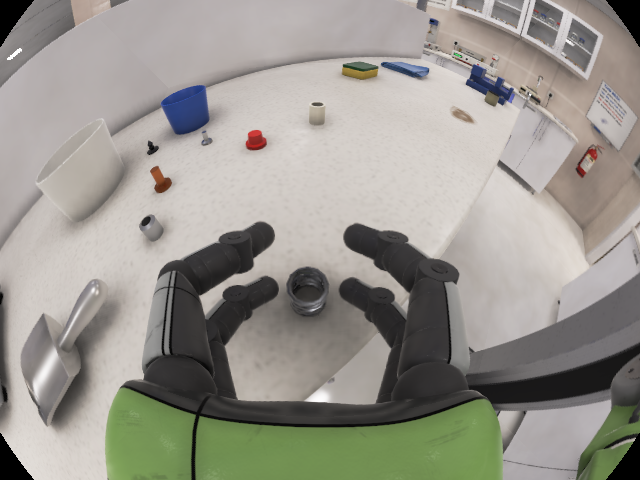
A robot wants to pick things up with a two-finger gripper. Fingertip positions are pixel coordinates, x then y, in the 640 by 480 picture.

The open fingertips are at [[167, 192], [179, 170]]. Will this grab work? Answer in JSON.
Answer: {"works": false, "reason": "slips"}

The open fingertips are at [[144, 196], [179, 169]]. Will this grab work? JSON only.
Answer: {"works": true}

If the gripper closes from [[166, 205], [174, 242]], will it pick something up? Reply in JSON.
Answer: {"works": false, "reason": "slips"}

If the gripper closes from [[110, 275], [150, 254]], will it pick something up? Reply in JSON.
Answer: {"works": false, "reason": "misses"}

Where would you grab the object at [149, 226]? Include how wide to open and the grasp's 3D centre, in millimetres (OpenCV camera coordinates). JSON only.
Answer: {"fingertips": [[139, 245], [168, 217]], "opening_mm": 42, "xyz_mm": [-164, -8, 181]}

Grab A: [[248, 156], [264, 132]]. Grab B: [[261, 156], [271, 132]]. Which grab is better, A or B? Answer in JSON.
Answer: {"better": "A", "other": "slips"}

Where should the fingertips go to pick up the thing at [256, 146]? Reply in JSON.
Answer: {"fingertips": [[249, 156], [262, 132]]}

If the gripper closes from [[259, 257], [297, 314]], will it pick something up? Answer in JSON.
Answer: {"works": false, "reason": "finger_hits_object"}

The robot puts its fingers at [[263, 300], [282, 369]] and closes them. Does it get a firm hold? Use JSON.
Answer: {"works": false, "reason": "misses"}

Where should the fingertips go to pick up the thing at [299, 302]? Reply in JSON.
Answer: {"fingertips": [[274, 297], [342, 296]]}

